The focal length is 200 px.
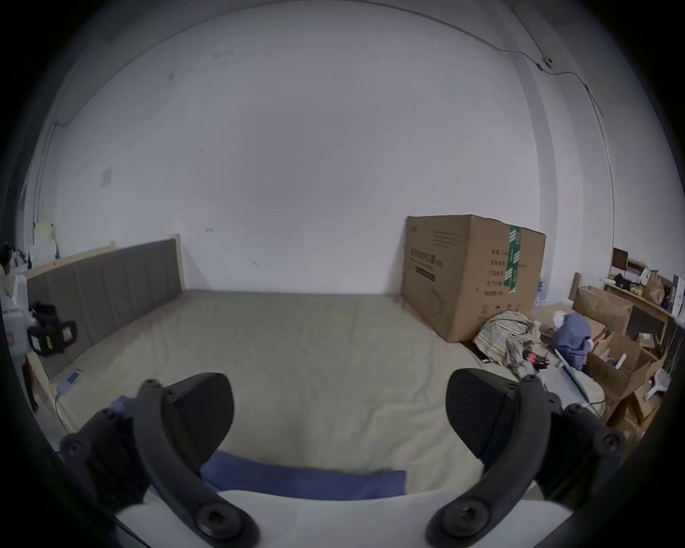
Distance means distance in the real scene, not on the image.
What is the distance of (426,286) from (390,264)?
356 mm

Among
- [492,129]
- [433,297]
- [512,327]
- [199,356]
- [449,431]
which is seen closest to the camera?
[449,431]

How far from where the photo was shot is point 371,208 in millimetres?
1166

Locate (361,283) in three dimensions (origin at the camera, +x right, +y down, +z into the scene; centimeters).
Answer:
(11.8, 5.6, 128.0)

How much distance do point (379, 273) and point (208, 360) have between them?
1043mm

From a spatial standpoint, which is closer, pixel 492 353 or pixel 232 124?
pixel 492 353

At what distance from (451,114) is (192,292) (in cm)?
214.3

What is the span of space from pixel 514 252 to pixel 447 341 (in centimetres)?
47.4

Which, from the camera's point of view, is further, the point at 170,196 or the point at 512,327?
the point at 170,196

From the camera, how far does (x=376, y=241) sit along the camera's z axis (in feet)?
4.016

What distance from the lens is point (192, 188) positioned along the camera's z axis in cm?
102.6

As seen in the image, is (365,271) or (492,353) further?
(365,271)

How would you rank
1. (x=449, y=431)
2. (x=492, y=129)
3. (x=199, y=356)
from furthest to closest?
(x=492, y=129)
(x=199, y=356)
(x=449, y=431)

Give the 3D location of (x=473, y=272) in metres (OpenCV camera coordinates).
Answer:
(0.484, -0.008, 0.650)

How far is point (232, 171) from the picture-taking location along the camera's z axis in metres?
1.032

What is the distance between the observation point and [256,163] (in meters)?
1.037

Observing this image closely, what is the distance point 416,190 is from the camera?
1.147 metres

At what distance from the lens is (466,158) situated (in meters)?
1.083

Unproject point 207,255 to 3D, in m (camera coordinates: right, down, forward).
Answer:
(-0.891, -0.128, 1.144)

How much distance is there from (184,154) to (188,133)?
0.162 metres

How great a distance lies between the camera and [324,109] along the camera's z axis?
967 mm

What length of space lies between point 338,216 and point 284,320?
2.187ft

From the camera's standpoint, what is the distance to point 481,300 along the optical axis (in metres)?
0.679
